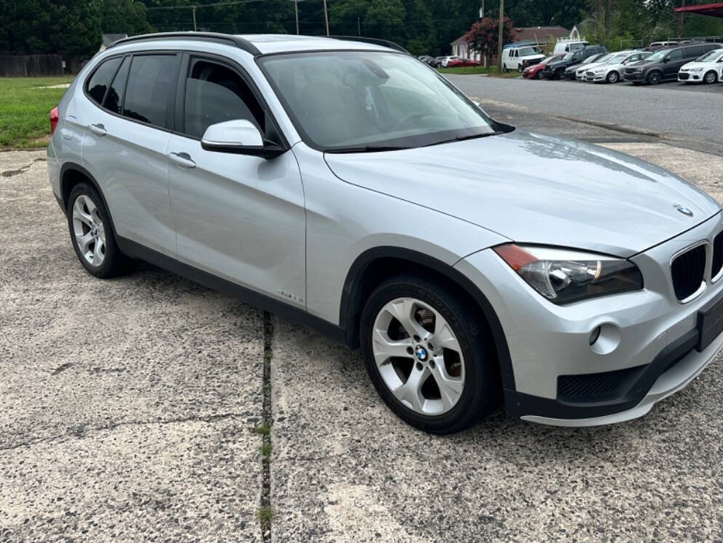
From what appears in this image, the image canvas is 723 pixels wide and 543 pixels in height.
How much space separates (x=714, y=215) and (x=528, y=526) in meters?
1.70

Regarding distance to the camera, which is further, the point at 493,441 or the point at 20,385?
the point at 20,385

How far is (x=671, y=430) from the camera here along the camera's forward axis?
300 cm

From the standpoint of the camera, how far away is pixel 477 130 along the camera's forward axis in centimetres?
400

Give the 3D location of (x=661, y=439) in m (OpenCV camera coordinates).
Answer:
(1.28, 0.72, 2.94)

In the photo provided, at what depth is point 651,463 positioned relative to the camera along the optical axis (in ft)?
9.17

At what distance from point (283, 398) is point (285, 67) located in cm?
176

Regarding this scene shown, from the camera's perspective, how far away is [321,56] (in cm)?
404

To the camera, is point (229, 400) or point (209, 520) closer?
point (209, 520)

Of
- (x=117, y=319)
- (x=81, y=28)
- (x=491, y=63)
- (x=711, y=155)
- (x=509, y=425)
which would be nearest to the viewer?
(x=509, y=425)

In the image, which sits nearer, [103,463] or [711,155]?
[103,463]

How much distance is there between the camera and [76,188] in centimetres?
514

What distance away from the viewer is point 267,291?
363 centimetres

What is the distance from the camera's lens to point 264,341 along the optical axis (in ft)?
13.3

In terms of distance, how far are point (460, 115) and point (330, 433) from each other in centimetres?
207

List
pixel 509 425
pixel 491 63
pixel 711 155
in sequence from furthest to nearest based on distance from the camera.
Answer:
pixel 491 63 > pixel 711 155 > pixel 509 425

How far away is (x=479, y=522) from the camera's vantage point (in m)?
2.52

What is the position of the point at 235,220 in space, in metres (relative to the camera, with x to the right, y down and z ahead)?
(-0.65, -0.27, 3.67)

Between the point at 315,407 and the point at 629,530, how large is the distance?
1.48 m

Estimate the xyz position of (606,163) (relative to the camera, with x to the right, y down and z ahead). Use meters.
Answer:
(1.27, -0.56, 3.52)

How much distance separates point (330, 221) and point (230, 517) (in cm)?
129

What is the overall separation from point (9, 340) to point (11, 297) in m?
0.80

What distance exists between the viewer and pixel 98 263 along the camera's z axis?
5172 millimetres
